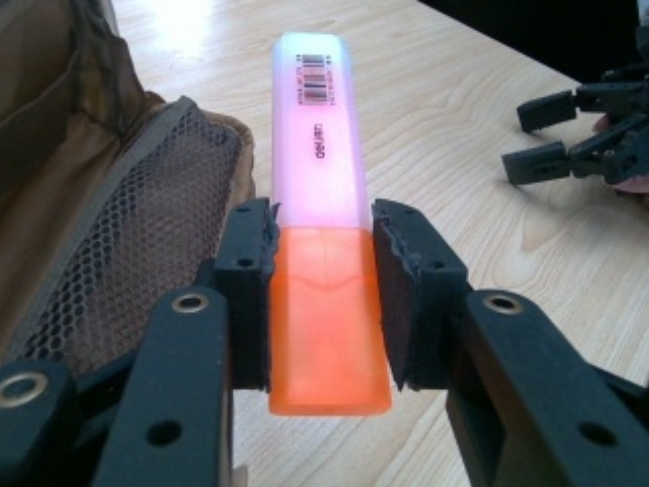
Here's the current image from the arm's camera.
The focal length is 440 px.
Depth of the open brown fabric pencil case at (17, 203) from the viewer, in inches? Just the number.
8.1

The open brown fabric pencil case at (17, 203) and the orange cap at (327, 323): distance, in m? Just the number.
0.196

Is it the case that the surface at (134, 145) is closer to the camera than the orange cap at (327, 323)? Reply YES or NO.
NO

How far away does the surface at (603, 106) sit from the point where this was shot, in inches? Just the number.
13.5

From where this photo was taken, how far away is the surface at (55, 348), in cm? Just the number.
13.0

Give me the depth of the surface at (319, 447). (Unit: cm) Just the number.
18.3

